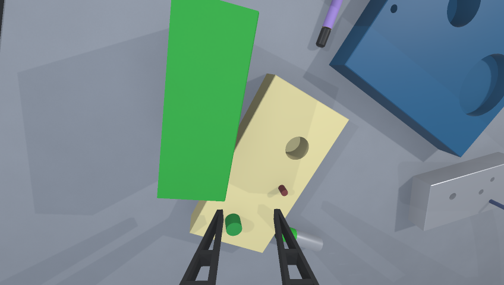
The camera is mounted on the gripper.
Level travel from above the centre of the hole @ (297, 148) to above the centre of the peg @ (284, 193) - 0.03 m
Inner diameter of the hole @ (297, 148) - 0.02 m
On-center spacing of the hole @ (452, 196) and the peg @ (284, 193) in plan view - 0.19 m
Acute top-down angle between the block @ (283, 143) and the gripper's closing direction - 61 deg
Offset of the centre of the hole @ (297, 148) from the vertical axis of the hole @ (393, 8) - 0.11 m
